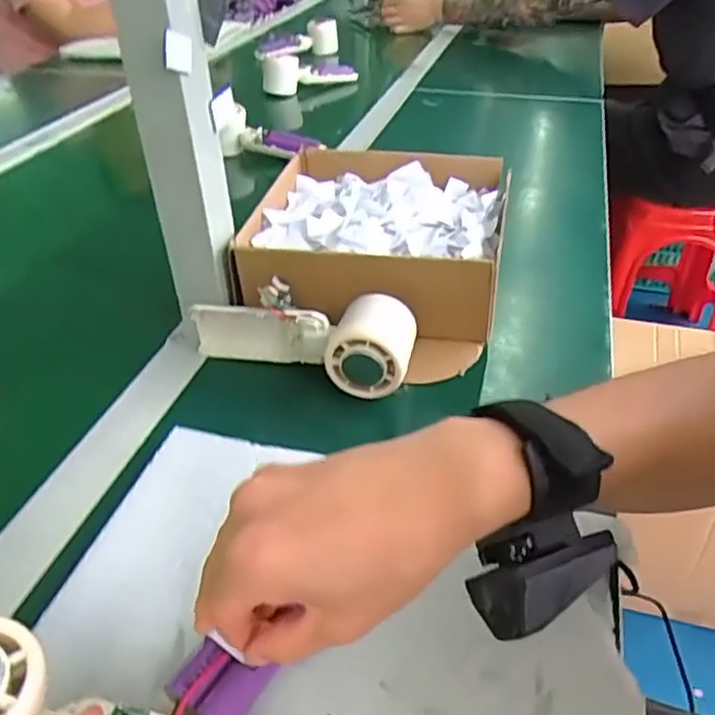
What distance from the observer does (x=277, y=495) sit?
0.801 ft

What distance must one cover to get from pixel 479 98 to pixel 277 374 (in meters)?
0.760

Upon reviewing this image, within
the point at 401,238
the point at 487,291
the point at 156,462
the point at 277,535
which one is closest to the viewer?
the point at 277,535

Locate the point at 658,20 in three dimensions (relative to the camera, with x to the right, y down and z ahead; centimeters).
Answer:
(55.5, -62.1, 118.6)

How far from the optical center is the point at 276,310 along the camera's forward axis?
45.3 cm

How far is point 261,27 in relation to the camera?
1.578 m

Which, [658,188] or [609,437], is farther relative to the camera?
[658,188]

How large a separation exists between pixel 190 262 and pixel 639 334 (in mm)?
968

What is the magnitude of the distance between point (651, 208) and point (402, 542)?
1326 mm

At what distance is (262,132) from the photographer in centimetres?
82.2

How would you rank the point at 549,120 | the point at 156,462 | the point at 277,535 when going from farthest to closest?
the point at 549,120
the point at 156,462
the point at 277,535

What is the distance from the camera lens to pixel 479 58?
1303mm

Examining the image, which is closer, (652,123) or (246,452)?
(246,452)

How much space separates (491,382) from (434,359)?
50mm

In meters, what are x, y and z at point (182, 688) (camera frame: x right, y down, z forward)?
(-0.075, 0.142, 0.276)

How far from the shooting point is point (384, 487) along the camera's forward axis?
0.242 meters

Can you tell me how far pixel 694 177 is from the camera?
126.6 cm

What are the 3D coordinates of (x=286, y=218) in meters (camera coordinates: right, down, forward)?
(-0.061, -0.119, 0.552)

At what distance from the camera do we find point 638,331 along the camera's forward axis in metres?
1.206

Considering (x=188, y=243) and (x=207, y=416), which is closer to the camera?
(x=207, y=416)

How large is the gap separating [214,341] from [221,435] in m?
0.100

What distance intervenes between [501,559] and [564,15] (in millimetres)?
1349

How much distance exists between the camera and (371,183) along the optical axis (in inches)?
23.74
